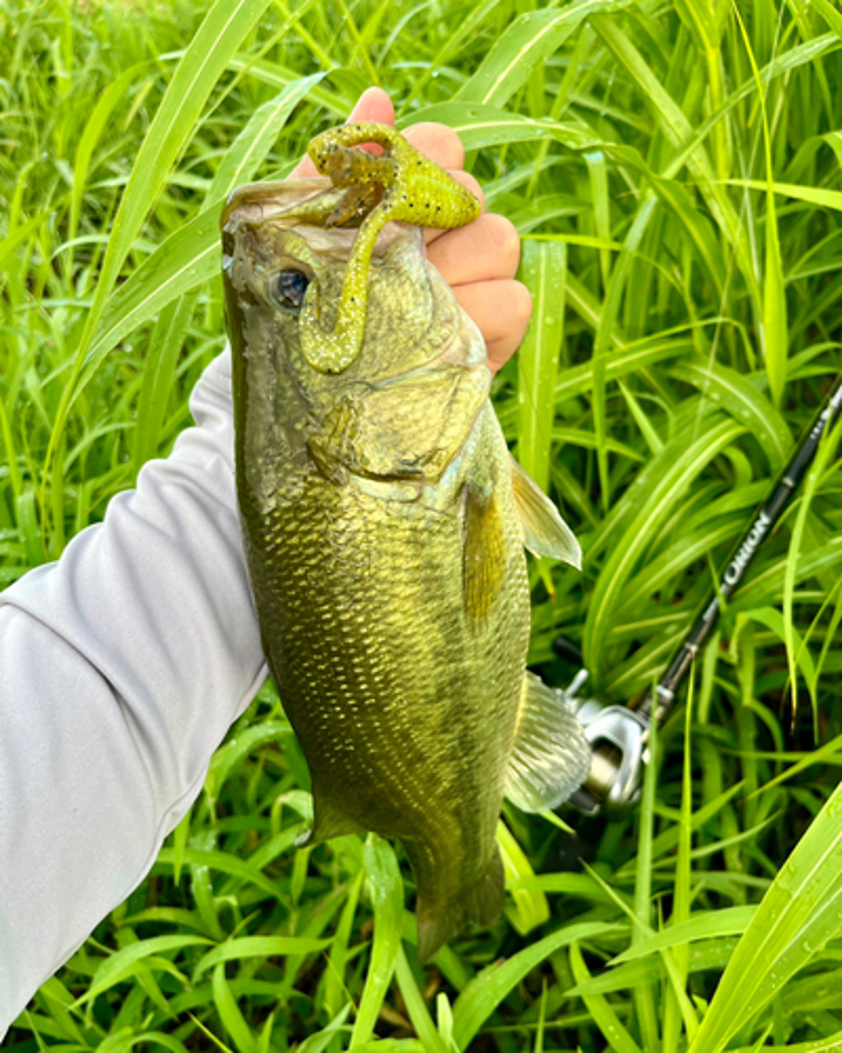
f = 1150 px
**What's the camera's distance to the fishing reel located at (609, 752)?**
Around 27.5 in

